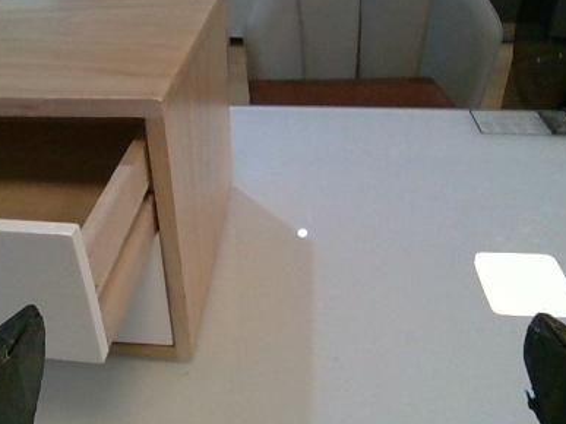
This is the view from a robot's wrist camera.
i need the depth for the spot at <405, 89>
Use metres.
1.163 metres.
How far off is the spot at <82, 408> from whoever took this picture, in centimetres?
40.8 centimetres, roughly.
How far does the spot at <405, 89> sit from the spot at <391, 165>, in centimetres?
Estimated: 48.9 centimetres.
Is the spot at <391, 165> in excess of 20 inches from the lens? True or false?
True.
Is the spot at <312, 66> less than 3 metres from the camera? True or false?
True.
